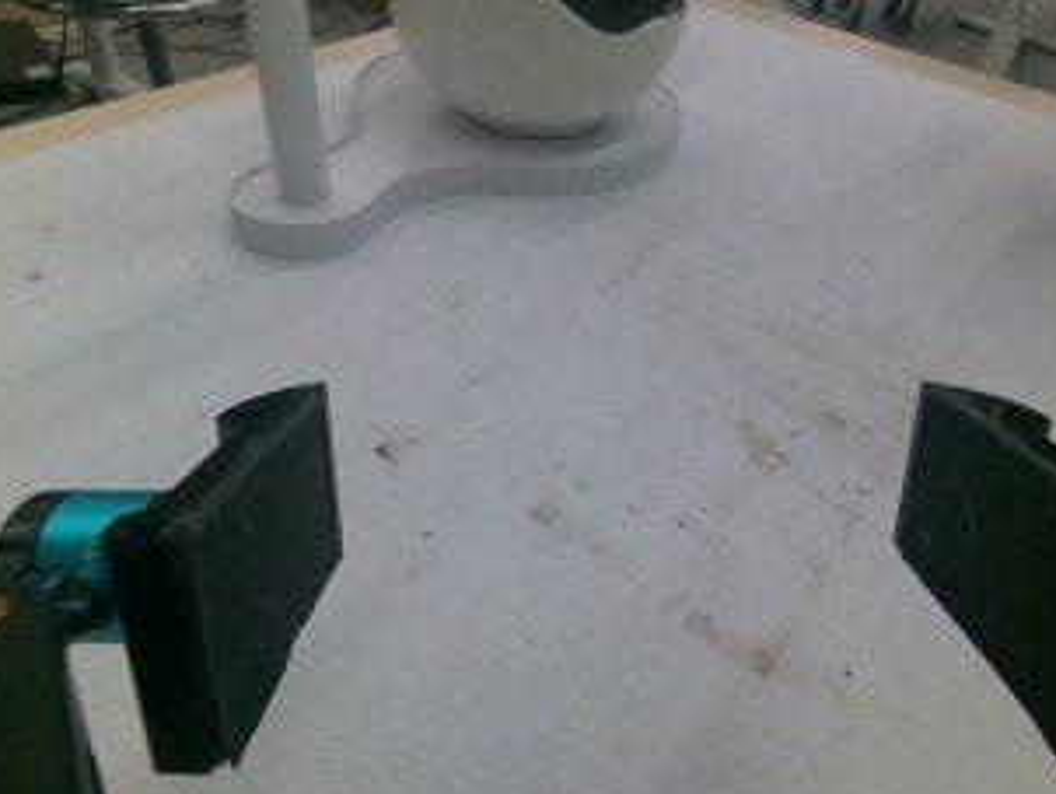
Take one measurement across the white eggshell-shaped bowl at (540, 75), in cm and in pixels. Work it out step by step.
Real size ≈ 10.8 cm
Edges: (417, 68), (662, 68)
Size in the image = 662 - 417 = 245 px
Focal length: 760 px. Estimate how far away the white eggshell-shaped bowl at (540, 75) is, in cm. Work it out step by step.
Depth = focal length × real size / size in the image = 760 × 10.8 / 245 = 33.5 cm
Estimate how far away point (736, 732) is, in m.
0.172
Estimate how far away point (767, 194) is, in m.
0.365
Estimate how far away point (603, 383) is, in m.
0.253
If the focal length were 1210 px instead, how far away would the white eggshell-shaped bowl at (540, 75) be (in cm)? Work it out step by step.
Depth = focal length × real size / size in the image = 1210 × 10.8 / 245 = 53.3 cm
